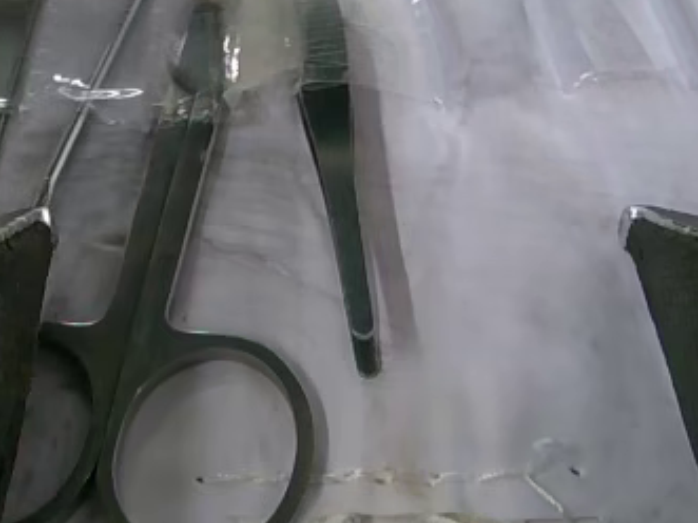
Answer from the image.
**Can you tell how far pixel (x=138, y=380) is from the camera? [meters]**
0.092 meters.

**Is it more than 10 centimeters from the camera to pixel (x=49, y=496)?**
Nope.

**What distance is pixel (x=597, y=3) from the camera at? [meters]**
0.127 meters.

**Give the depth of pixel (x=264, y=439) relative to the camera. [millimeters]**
89 millimeters.

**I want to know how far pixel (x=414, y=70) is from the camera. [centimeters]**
12.1 centimeters.

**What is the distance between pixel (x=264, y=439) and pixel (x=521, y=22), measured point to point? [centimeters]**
7.4 centimeters.

